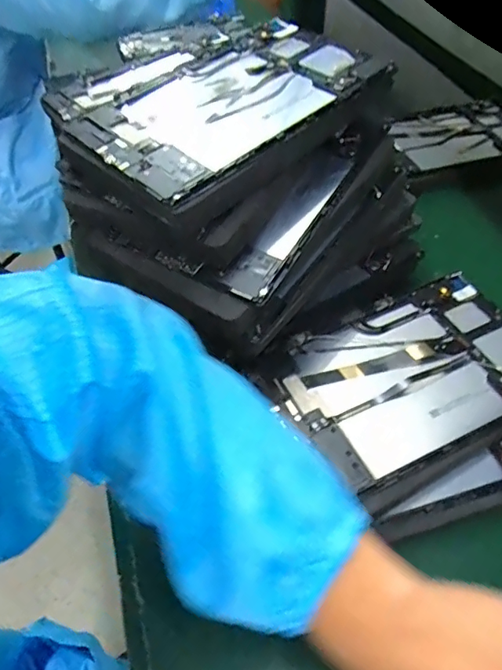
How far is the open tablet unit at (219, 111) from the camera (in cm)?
41.8
